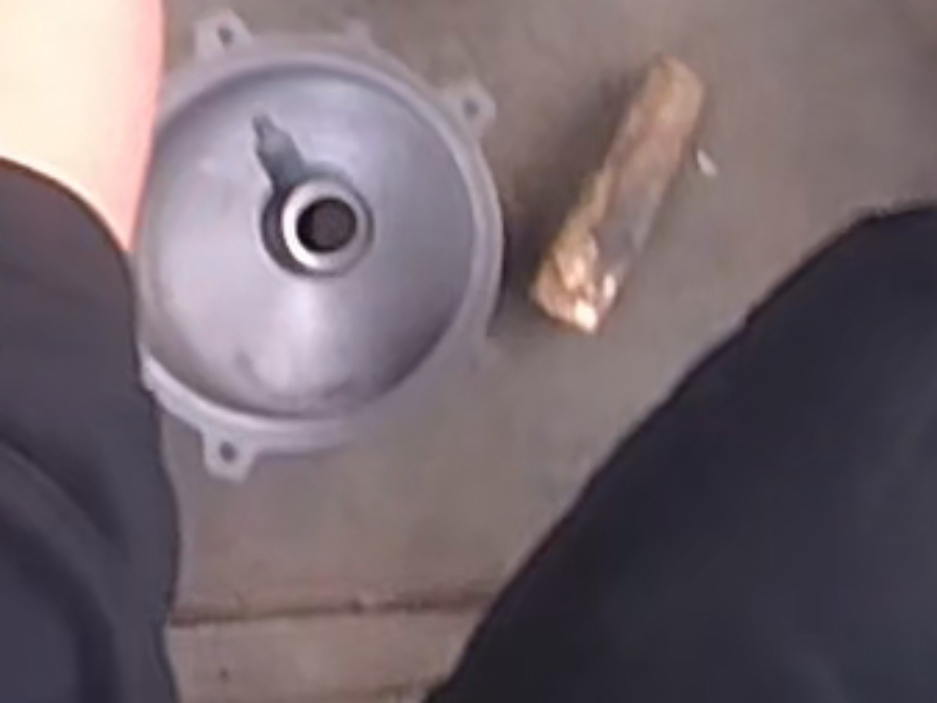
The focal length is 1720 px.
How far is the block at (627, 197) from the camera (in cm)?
90.9
